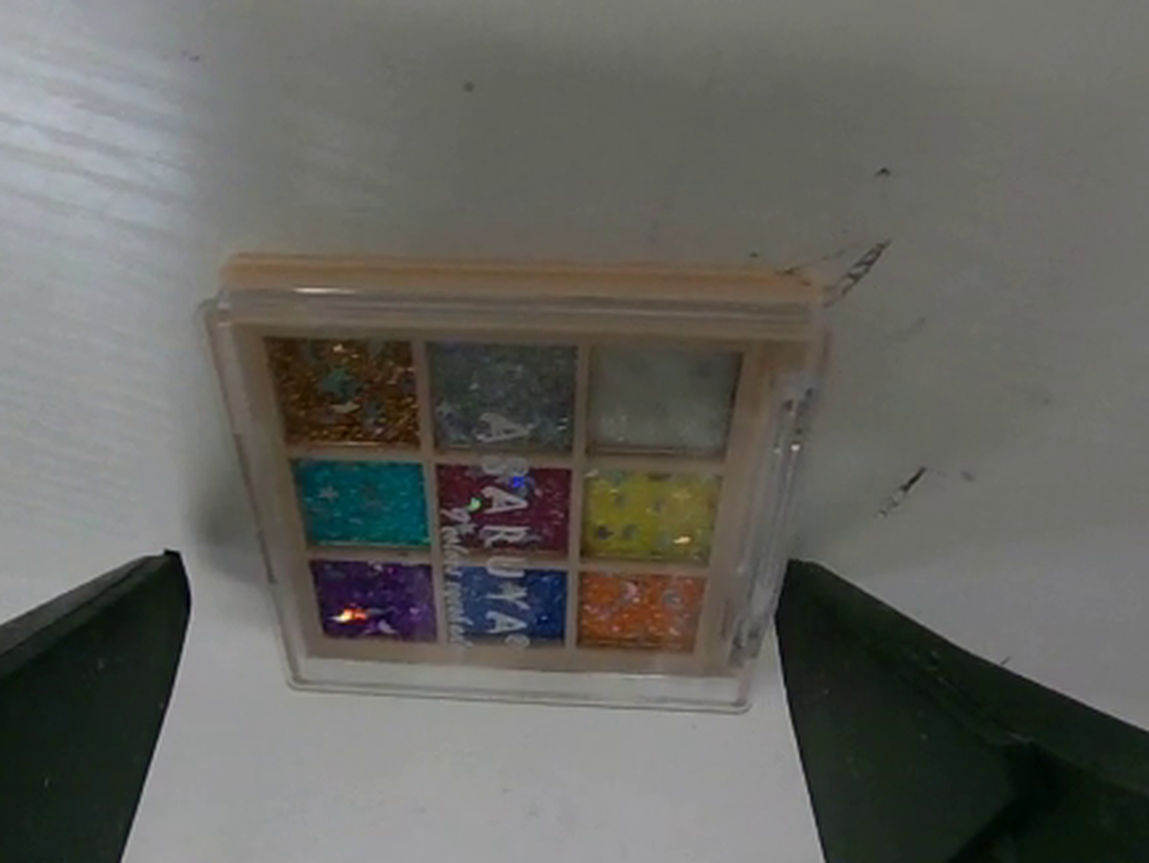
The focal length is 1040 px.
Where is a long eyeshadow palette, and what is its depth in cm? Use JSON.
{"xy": [520, 469], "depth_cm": 13.6}
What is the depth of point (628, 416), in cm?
13.0
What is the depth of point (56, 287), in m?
0.126
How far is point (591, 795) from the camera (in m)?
0.196
